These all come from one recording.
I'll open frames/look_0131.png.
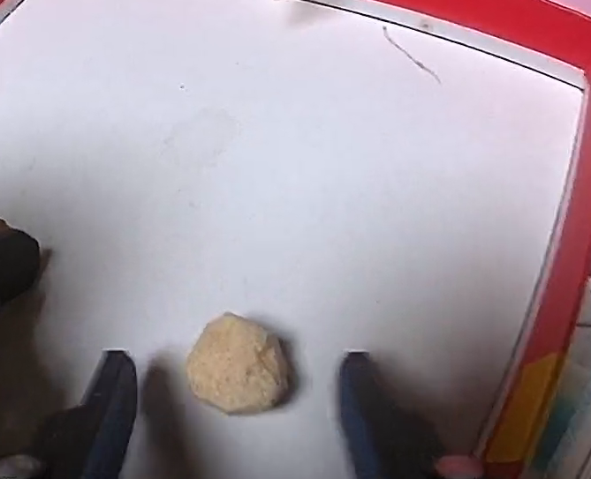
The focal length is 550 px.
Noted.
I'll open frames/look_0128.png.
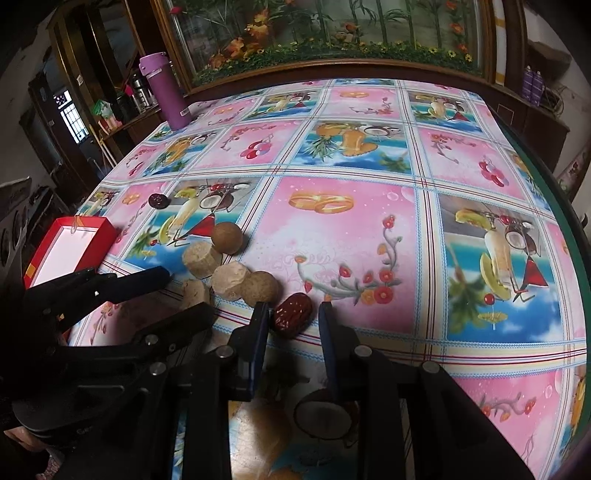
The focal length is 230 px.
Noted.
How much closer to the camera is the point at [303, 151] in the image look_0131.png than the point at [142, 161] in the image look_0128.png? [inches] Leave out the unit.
8.2
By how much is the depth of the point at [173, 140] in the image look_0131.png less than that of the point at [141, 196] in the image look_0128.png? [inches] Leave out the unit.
3.8
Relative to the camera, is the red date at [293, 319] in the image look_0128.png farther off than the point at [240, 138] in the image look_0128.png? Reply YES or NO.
NO
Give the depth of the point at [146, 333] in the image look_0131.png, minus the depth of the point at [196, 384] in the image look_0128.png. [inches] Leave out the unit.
3.2
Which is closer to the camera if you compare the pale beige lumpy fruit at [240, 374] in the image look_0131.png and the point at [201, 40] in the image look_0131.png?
pale beige lumpy fruit at [240, 374] in the image look_0131.png
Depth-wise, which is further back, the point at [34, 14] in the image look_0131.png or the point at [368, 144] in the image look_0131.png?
point at [34, 14] in the image look_0131.png
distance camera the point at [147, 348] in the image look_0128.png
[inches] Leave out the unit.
3.3
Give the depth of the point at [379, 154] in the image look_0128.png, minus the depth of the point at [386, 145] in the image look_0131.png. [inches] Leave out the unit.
2.0
